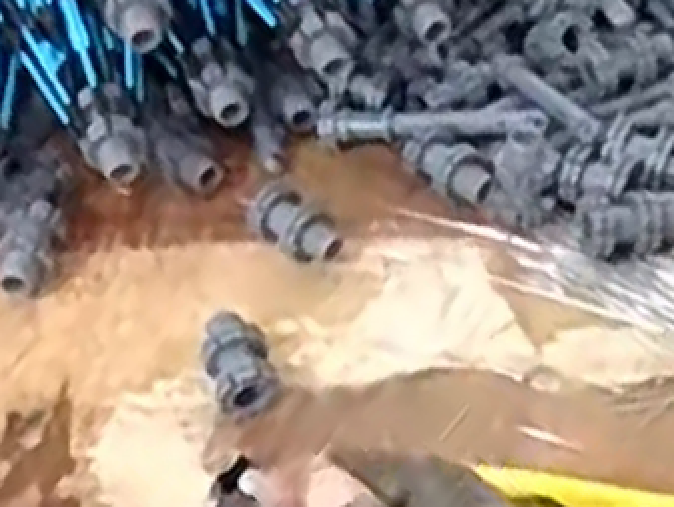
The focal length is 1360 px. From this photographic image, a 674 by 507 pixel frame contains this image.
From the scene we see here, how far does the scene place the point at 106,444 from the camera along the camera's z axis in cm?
48.5

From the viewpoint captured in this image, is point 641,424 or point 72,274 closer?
point 641,424

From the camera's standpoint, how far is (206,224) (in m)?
0.562

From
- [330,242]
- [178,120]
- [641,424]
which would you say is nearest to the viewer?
[641,424]

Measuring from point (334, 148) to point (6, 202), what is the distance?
13.8 cm

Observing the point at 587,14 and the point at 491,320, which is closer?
the point at 491,320

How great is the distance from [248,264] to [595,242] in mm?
138

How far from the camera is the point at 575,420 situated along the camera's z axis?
0.470 metres

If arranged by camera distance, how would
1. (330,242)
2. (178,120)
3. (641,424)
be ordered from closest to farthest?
(641,424)
(330,242)
(178,120)

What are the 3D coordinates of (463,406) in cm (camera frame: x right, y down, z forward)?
(4.4, 5.3, 47.7)

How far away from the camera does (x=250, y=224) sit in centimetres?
54.1

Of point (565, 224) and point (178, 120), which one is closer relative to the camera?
point (565, 224)

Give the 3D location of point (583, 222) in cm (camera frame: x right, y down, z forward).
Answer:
(9.3, -1.2, 51.4)

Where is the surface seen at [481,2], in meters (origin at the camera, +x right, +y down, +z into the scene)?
(0.066, -0.114, 0.611)

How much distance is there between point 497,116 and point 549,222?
2.27 inches

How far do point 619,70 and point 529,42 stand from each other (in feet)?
0.168

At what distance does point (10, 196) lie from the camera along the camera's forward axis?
55.0 cm

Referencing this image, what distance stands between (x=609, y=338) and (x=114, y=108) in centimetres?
20.8

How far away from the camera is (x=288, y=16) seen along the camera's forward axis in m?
0.534

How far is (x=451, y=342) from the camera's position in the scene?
0.501 m

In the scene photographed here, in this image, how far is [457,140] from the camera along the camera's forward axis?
1.817 ft

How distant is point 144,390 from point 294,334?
59mm

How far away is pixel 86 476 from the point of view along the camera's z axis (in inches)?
18.68
